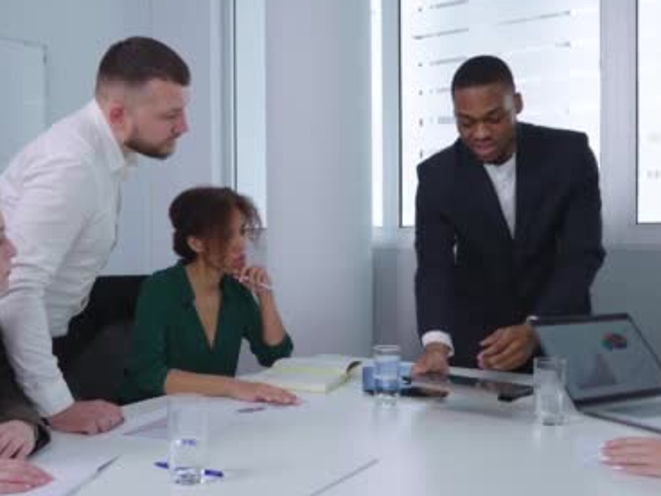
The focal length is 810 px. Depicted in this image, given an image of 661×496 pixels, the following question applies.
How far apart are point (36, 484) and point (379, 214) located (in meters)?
2.63

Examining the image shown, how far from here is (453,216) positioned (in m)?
2.49

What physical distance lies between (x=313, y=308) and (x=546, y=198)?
3.89ft

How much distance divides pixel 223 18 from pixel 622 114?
1.95 meters

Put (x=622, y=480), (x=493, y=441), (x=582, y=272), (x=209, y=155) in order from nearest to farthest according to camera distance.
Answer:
(x=622, y=480) < (x=493, y=441) < (x=582, y=272) < (x=209, y=155)

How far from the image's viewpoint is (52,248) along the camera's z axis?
1.56 meters

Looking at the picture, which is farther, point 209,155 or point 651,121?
point 209,155

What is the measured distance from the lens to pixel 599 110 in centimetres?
314

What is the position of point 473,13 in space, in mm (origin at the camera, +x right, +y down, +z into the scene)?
(578, -957, 3377)

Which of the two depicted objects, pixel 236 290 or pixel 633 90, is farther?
pixel 633 90

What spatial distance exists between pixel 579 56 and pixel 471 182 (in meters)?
1.02

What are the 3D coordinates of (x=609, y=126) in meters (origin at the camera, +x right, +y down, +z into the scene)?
(1.03, -0.45, 3.10)

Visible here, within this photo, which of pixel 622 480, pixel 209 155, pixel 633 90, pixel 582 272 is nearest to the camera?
pixel 622 480

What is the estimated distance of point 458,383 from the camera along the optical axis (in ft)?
5.78

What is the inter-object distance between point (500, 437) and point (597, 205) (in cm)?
108

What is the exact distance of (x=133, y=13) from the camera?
3.99 metres

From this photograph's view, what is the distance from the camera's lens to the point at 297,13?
3.23 meters

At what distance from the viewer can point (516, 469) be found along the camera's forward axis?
1.36 m

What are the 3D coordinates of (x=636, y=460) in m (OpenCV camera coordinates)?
(0.49, 0.34, 1.34)

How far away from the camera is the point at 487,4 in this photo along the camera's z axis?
131 inches

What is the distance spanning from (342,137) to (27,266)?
1925mm

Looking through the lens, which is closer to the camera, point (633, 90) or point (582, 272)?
point (582, 272)

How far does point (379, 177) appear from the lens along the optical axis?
3.67m
